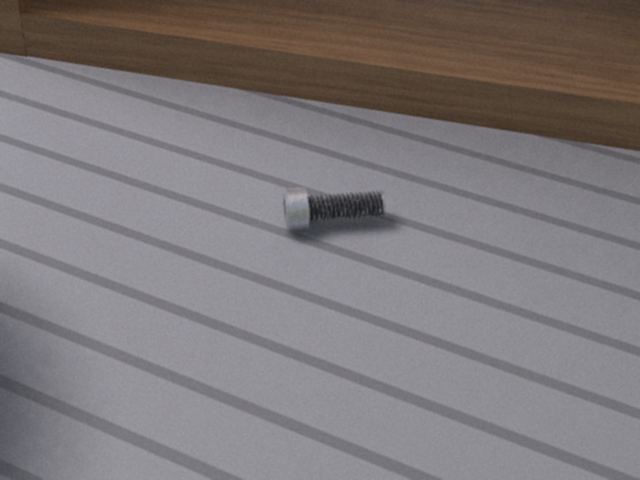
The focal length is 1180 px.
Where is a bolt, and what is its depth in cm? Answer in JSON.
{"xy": [328, 206], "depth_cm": 34.1}
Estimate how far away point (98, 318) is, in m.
0.31
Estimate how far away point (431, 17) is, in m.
0.42
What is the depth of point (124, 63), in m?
0.42
